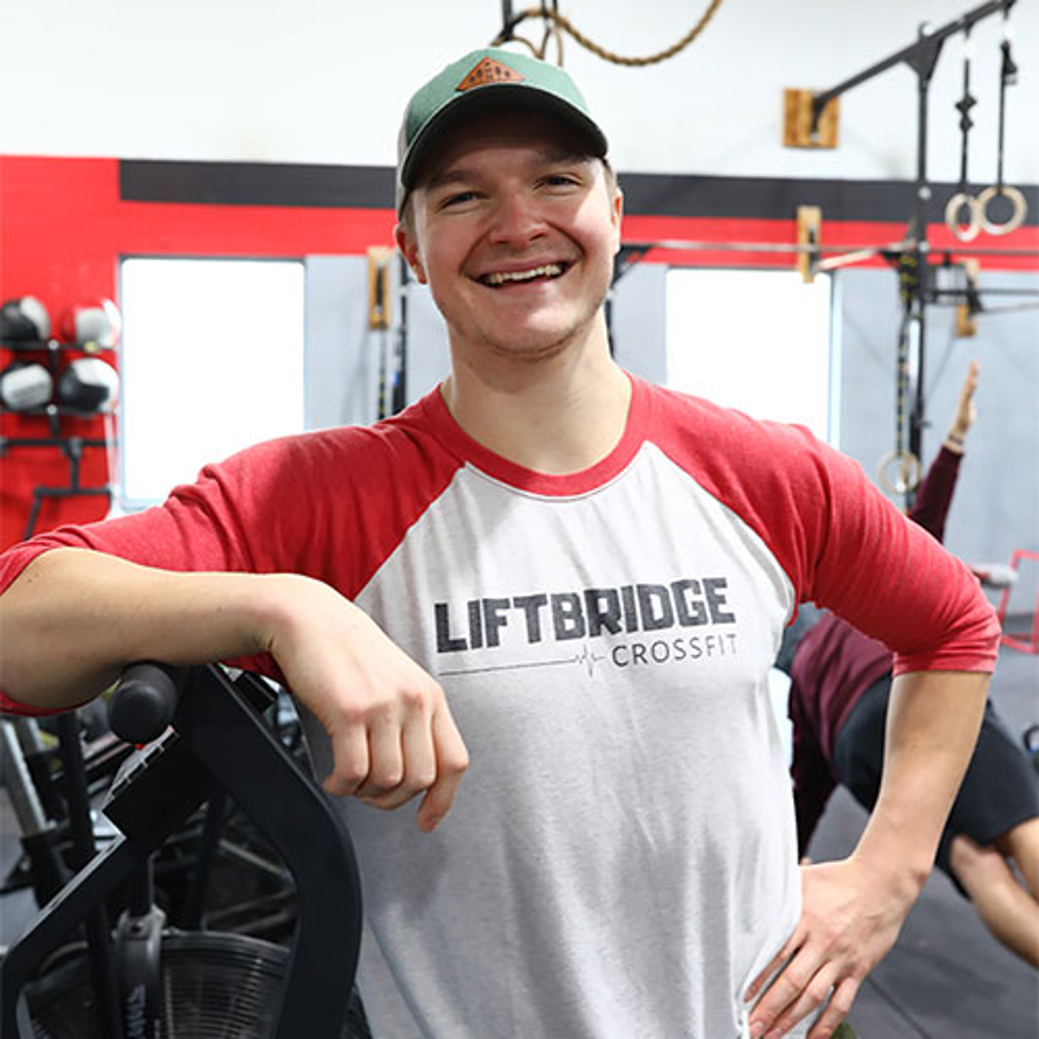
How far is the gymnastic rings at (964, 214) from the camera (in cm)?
510.5
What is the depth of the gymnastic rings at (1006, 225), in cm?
517.6
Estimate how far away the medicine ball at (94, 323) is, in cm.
554.7
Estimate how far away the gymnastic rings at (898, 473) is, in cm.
486.3
